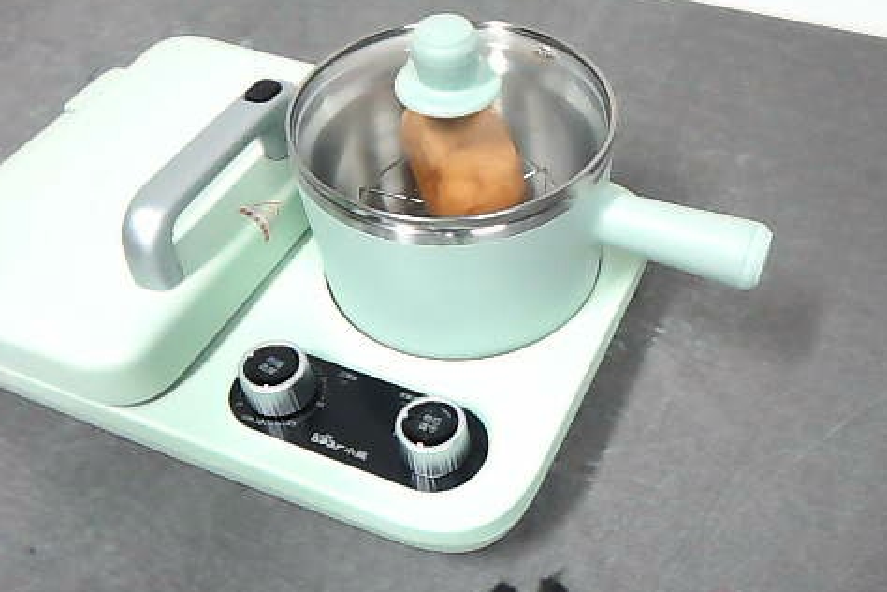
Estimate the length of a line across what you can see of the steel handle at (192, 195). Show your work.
True span ≈ 13.0 cm
Endpoints: (131, 268), (289, 83)
Apparent span = √((289 - 131)² + (268 - 83)²) = 243 px
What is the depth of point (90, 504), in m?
0.444
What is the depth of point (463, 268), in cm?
37.8
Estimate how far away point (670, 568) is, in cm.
41.9
